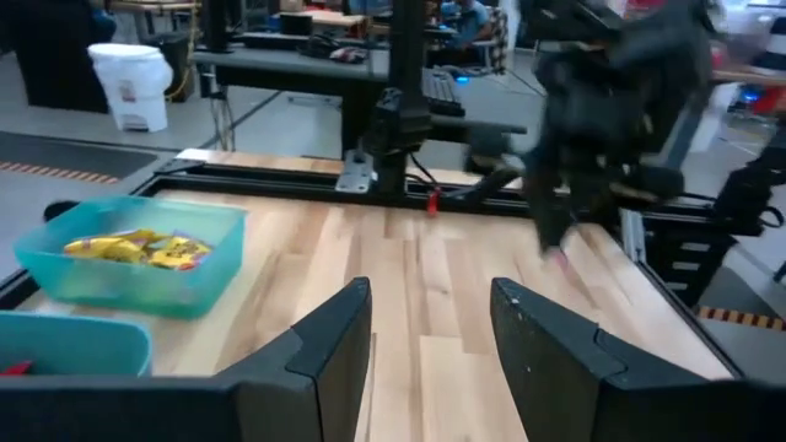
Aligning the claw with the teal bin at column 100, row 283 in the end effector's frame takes 29.8 centimetres to the left and 12.8 centimetres down.
